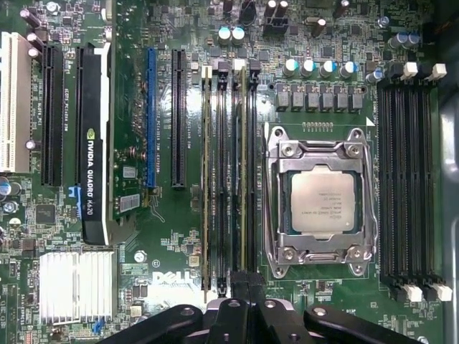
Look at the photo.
Taking the processor near [321, 203] as the fixed target, in which direction, right or left, must the finned metal heat sink near [74, 287] travel within the frame?
=> Right
Does the processor near [321, 203] exceed the width that fits between gripper fingers opened to 6.1cm? (yes/no)
=> No
To bring the finned metal heat sink near [74, 287] over to the processor near [321, 203], does the robot need to move it down or up in the image?
=> Up
